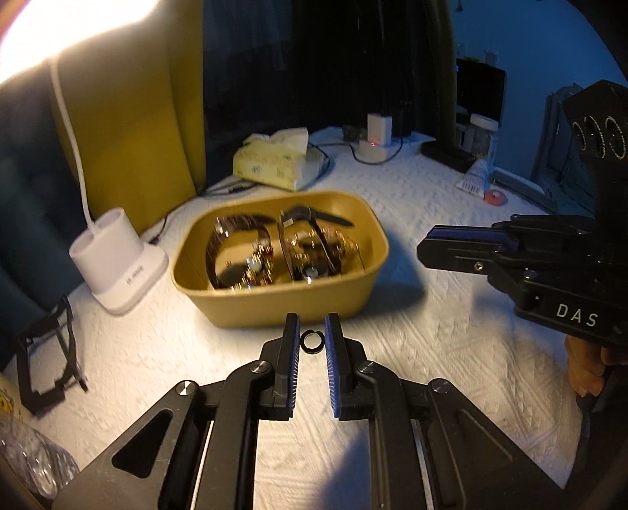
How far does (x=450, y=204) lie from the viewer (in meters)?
0.299

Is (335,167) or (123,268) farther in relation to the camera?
(335,167)

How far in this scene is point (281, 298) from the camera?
0.497ft

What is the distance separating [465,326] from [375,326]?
0.264ft

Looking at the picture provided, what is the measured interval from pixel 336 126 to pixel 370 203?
1.497 ft

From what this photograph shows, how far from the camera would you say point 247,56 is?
0.393m

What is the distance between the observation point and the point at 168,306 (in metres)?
0.204

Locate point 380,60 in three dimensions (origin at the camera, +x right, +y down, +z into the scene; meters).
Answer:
(0.269, -0.764, 0.685)

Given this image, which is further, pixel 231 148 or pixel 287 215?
pixel 231 148

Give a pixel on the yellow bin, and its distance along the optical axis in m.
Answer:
[274, 298], 0.151 m

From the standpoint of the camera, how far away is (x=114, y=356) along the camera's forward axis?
0.516 ft

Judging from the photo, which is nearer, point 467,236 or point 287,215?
point 467,236

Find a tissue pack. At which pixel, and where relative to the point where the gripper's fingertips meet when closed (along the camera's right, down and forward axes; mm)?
[274, 160], offset (-50, -167, 183)

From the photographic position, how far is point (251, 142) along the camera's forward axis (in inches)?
13.56

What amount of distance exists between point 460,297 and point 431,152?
355mm

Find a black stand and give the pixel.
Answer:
[47,352]

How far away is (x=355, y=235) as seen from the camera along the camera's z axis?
9.14 inches

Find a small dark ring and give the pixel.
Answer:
(311, 339)

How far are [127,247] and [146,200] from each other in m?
0.096

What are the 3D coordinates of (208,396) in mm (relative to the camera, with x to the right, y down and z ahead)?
(-35, 47, 66)

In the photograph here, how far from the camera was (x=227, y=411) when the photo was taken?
0.056m
